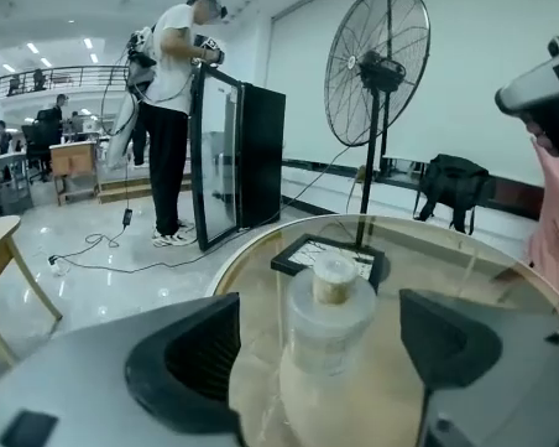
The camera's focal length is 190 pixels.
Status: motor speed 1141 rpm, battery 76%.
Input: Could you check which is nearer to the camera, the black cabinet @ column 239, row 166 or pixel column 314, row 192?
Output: The black cabinet @ column 239, row 166
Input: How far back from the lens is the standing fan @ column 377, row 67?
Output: Approx. 0.585 m
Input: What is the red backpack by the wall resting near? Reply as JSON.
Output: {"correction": "the backpack is black, not red", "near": "the wall"}
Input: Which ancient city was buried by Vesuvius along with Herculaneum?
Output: Pompeii
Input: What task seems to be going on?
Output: The gripper seems to be reaching for a roll of clear tape or film on the round table.
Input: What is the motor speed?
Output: 1141 rpm
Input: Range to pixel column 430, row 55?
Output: Approx. 0.764 m
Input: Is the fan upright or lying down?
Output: Upright
